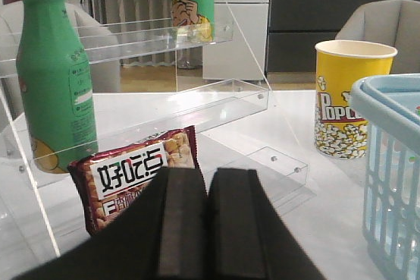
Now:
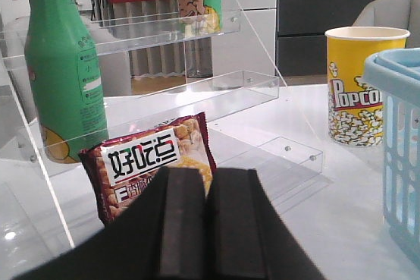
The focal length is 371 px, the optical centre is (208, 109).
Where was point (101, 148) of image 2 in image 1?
[91, 162]
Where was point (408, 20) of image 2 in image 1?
[397, 26]
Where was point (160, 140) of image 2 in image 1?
[149, 154]
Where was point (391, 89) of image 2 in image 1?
[375, 119]
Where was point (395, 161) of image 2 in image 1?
[376, 184]
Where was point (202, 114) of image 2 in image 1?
[192, 127]
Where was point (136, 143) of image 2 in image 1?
[126, 157]
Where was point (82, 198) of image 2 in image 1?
[68, 202]
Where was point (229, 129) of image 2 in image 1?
[218, 135]
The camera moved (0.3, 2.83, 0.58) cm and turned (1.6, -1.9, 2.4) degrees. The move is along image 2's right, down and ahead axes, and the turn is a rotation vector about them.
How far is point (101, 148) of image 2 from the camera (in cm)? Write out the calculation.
In image 1: (91, 162)
Lens distortion: small
Without the rotation = (91, 162) rotated by (-1.6, 1.9, -2.4) degrees = (106, 177)
Disparity in y = 177 - 148 = 29 px
Pixels from centre = 177 - 109 = 68 px
Depth = (focal length * move down - pixels from centre * move ahead) / disparity = (371 * 2.83 - 68 * 0.58) / 29 = (1049.93 - 39.44) / 29 = 1010.49 / 29 = 34.8 cm
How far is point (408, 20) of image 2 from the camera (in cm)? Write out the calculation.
In image 1: (397, 26)
Lens distortion: small
Without the rotation = (397, 26) rotated by (-1.6, 1.9, -2.4) degrees = (408, 27)
Disparity in y = 27 - 20 = 7 px, too small to triangulate
Depth ~ 166.3 cm
